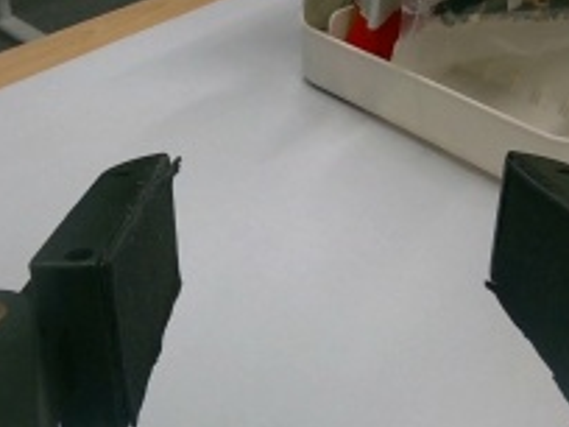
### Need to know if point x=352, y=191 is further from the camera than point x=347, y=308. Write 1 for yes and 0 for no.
1

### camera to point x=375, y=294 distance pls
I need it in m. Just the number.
0.328

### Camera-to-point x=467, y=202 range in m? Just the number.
0.395

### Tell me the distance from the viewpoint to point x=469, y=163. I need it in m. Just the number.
0.426

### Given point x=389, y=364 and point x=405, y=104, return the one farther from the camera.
point x=405, y=104

